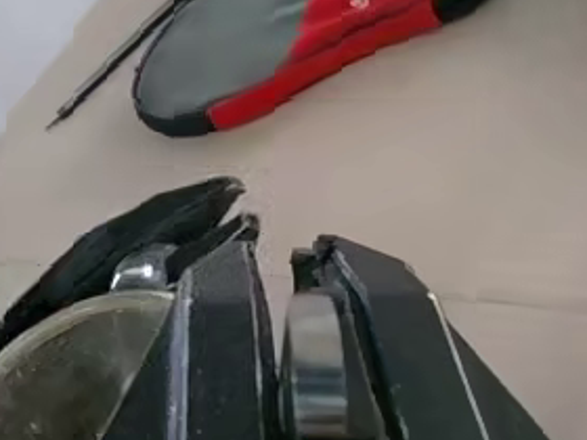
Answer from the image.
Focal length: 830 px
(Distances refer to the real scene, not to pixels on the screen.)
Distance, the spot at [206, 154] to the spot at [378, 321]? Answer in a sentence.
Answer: The spot at [206, 154] and the spot at [378, 321] are 15.3 in apart.
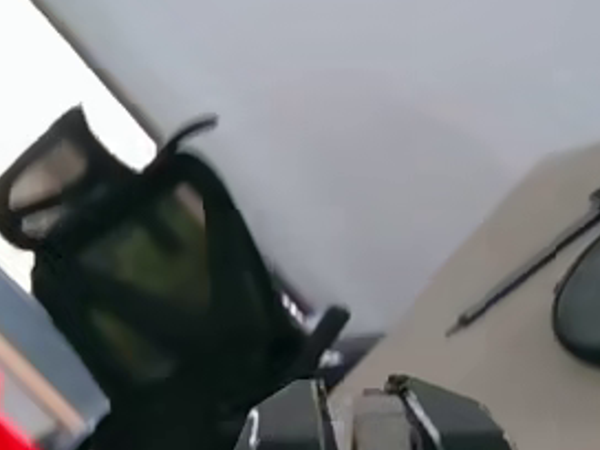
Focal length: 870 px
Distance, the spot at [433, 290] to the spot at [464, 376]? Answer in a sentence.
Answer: The spot at [433, 290] and the spot at [464, 376] are 6.9 in apart.
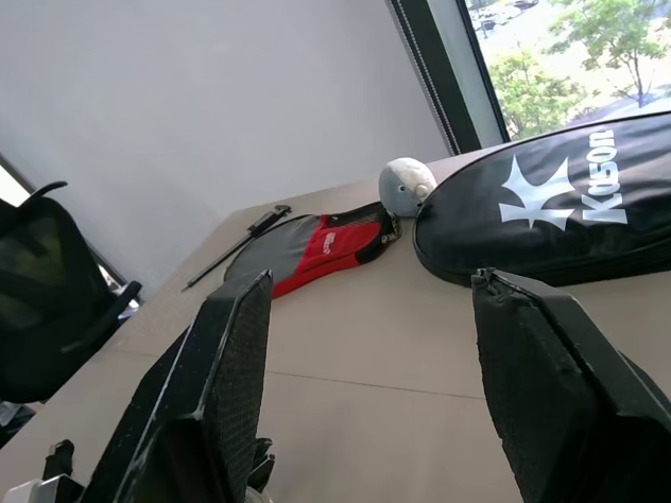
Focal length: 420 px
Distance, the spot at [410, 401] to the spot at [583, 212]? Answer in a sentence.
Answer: The spot at [410, 401] and the spot at [583, 212] are 7.8 in apart.
